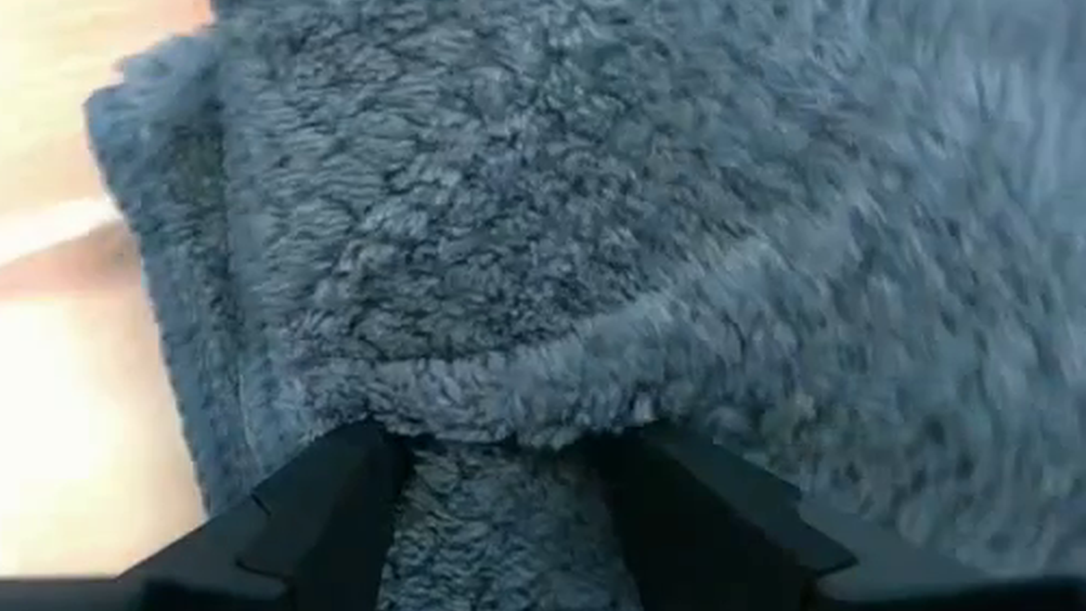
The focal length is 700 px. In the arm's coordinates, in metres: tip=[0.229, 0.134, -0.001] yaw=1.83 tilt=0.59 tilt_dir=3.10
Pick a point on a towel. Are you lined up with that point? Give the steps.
Towel: at (499, 445)
Spot straight below the gripper: (506, 443)
Gap right in the image ≈ -0.003 m
Gap up in the image ≈ 0.000 m
Image right, in the arm's axes = (cos(yaw), sin(yaw)) = (cos(1.83), sin(1.83)) = (-0.256, 0.967)
Image up, in the arm's axes = (-sin(yaw), cos(yaw)) = (-0.967, -0.256)
Move = gap right × image right + gap up × image up = -0.003 × (-0.256, 0.967) + 0.000 × (-0.967, -0.256) = (0.001, -0.003) m
Target = tip + move = (0.229, 0.134) + (0.001, -0.003) = (0.230, 0.131) m
Length of the move = √(0.001² + (-0.003)²) = 0.003 m
Lined up (within 0.02 m)? 0.003 < 0.02, so yes
